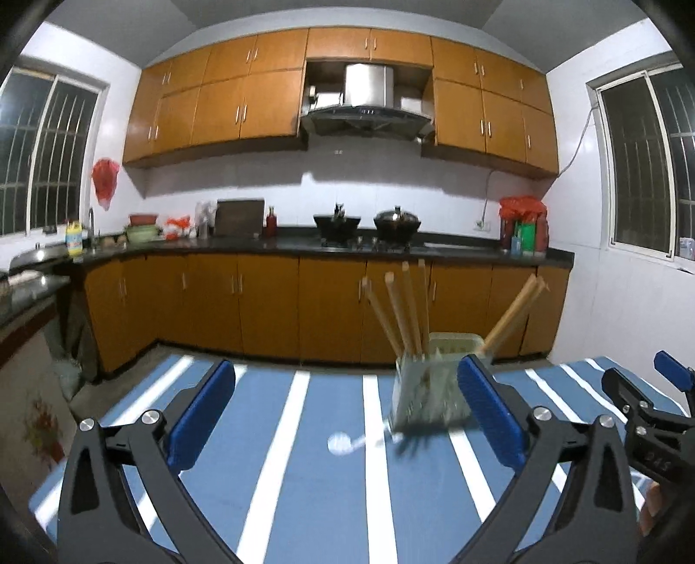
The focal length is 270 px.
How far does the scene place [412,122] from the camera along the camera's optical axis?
1520mm

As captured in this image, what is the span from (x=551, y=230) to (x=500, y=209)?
505 millimetres

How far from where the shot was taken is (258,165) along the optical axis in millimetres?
1958

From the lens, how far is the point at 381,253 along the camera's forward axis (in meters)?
1.515

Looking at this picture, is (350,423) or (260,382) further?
(260,382)

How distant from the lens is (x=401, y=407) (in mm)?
354

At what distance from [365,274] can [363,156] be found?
1.024m

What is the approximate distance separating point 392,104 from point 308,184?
2.924ft

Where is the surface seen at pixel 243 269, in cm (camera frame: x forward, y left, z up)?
(154.1, 62.1, 7.3)

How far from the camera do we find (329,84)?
177.6 centimetres

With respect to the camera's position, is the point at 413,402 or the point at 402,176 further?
the point at 402,176

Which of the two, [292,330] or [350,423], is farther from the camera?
[292,330]

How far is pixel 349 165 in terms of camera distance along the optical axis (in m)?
1.958

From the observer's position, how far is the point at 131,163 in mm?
1632

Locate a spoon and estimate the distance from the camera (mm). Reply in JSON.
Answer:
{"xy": [348, 444], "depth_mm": 343}

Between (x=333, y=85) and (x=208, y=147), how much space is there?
112.2 cm

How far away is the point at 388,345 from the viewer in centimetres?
164.6

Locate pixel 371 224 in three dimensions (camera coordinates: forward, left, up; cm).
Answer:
(204.9, -19.2, 44.8)
